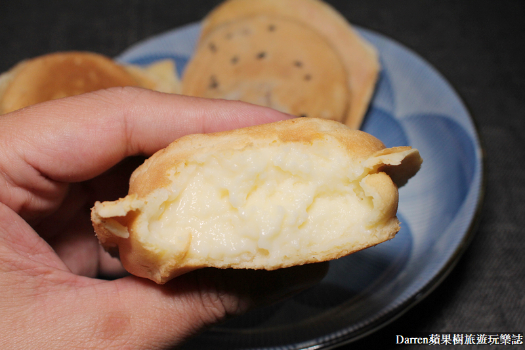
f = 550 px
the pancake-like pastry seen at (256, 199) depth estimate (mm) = 143
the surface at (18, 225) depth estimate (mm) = 149
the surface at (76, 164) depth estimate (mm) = 164
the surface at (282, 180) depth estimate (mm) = 144
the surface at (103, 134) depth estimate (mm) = 165
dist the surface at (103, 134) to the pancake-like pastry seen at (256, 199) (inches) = 2.1
